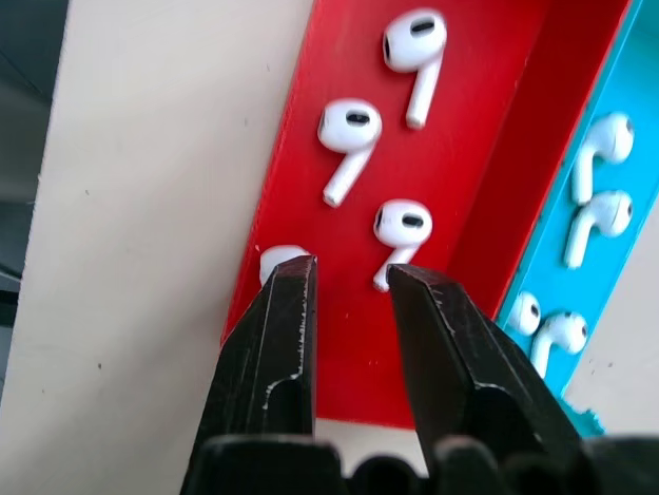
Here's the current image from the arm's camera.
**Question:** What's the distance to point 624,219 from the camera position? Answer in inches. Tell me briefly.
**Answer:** Maybe 5.8in.

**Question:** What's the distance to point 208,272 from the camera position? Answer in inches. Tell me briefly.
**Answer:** Maybe 5.1in.

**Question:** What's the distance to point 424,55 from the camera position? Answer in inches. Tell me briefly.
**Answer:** Maybe 4.6in.

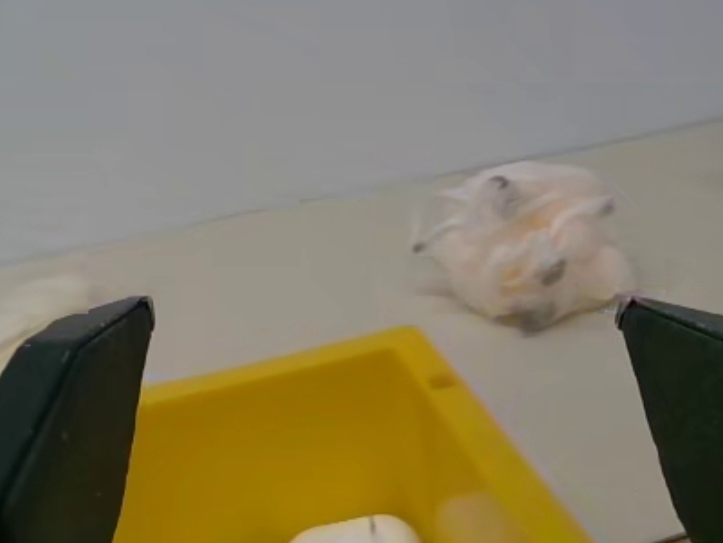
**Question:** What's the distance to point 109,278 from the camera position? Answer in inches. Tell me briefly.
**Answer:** Maybe 17.8in.

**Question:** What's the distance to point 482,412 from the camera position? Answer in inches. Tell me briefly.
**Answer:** Maybe 6.7in.

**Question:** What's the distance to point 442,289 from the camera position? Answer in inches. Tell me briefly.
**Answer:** Maybe 15.5in.

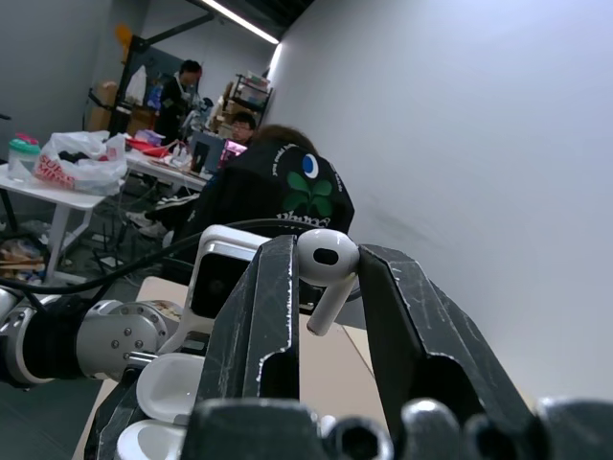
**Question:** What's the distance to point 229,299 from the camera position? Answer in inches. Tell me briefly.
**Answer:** Maybe 2.9in.

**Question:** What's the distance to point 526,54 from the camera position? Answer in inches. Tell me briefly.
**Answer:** Maybe 40.4in.

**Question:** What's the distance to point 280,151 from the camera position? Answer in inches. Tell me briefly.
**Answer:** Maybe 43.4in.

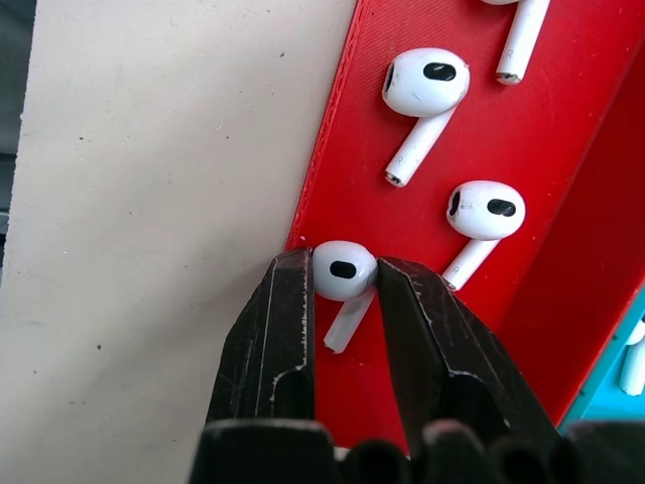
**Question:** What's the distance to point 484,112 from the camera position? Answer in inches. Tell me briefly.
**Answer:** Maybe 3.9in.

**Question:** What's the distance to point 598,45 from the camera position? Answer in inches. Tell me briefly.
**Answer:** Maybe 3.8in.

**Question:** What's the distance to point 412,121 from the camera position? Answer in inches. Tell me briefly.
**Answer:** Maybe 3.8in.

